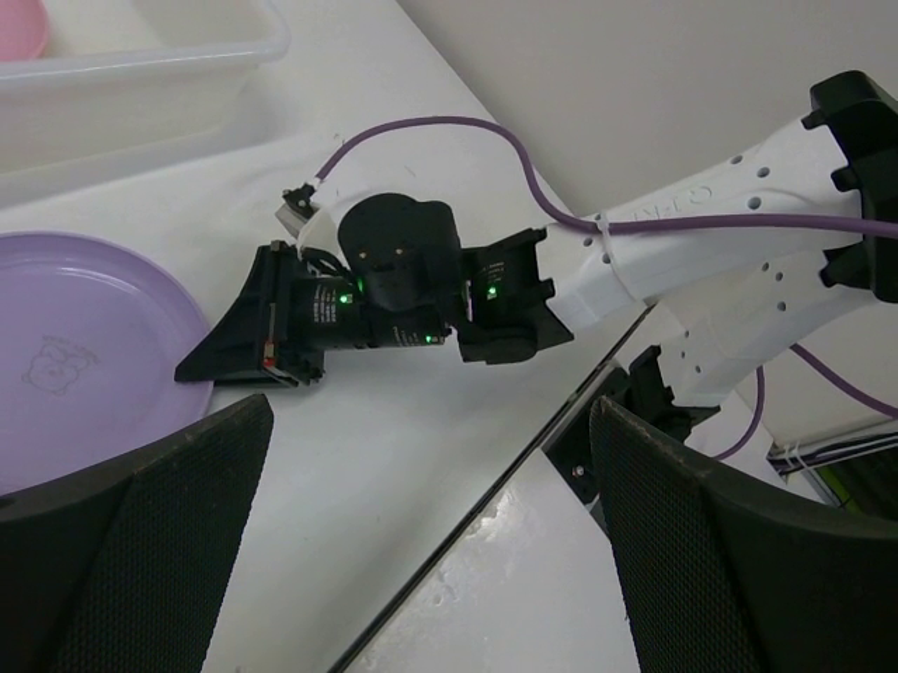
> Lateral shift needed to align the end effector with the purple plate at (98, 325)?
Left: 25.8cm.
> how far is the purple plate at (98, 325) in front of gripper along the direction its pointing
18.5cm.
